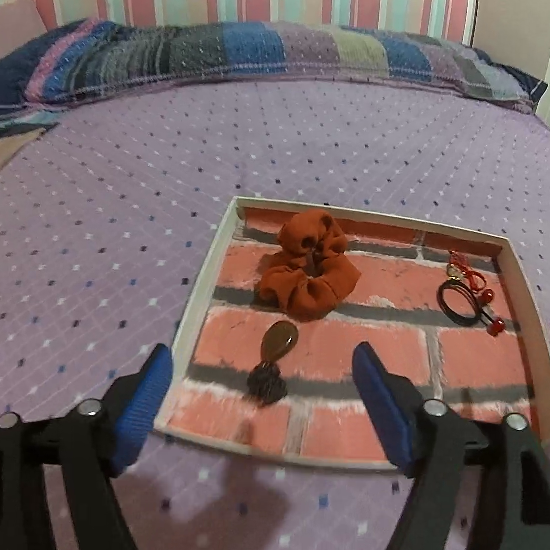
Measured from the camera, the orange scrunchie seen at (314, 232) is 0.254 metres away.
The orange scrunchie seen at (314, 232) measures 0.071 metres across.
